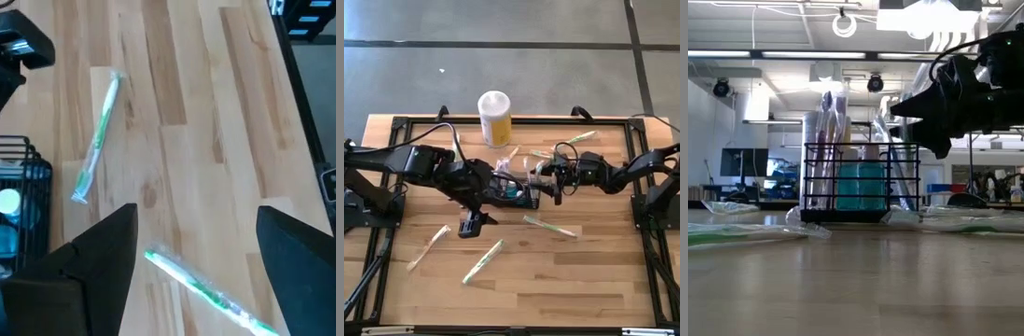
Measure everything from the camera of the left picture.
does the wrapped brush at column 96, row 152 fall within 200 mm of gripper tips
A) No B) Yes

A

